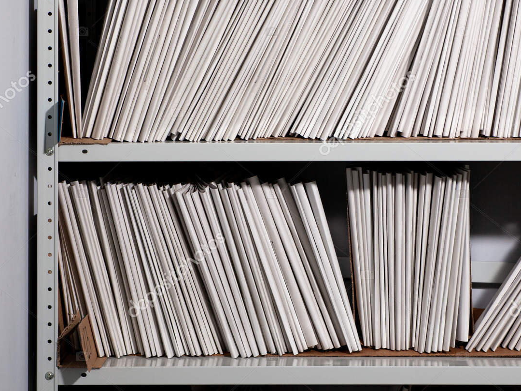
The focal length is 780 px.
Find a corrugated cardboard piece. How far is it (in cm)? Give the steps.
Location: (85, 349)
Opposite edges: (74, 315), (82, 367)
Apparent size = sqrt((82 - 74)^2 + (367 - 315)^2) = 53 px
Actual size: about 9.3 cm
Distance = focal length * actual size / apparent size = 780 * 9.3 / 53 = 136.9 cm
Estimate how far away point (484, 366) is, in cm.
140.1
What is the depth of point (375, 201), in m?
1.439
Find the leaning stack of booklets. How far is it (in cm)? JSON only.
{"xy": [355, 52], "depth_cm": 141.4}
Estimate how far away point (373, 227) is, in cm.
144.8
